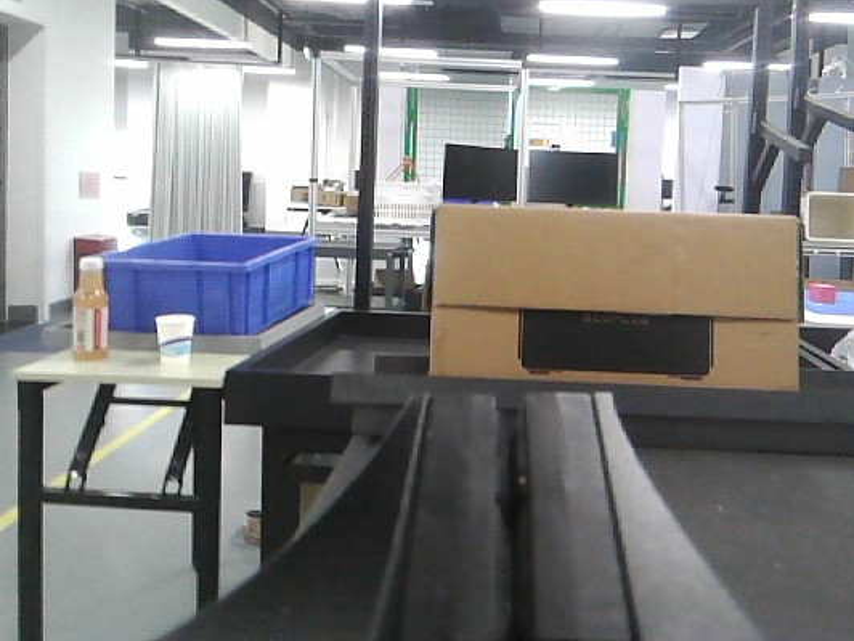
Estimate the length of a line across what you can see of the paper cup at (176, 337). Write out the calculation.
Actual size ≈ 8.0 cm
Edge pixels: (174, 313), (178, 357)
Size in the image = √((178 − 174)² + (357 − 313)²) = 44 px
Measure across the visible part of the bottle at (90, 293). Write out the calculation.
Actual size ≈ 18.9 cm
Edge pixels: (90, 257), (90, 359)
Size in the image = 359 − 257 = 102 px
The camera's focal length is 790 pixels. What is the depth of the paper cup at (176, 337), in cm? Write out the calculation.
Depth = focal length × actual size ÷ size in the image = 790 × 8.0 ÷ 44 = 143.6 cm
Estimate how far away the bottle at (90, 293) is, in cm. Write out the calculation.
Depth = focal length × actual size ÷ size in the image = 790 × 18.9 ÷ 102 = 146.4 cm
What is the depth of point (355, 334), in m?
1.907
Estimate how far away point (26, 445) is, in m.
1.420
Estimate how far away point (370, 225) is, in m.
1.987
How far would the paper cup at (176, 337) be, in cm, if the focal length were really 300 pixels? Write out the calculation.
Depth = focal length × actual size ÷ size in the image = 300 × 8.0 ÷ 44 = 54.5 cm
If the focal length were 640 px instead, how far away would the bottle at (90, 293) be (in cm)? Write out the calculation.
Depth = focal length × actual size ÷ size in the image = 640 × 18.9 ÷ 102 = 118.6 cm
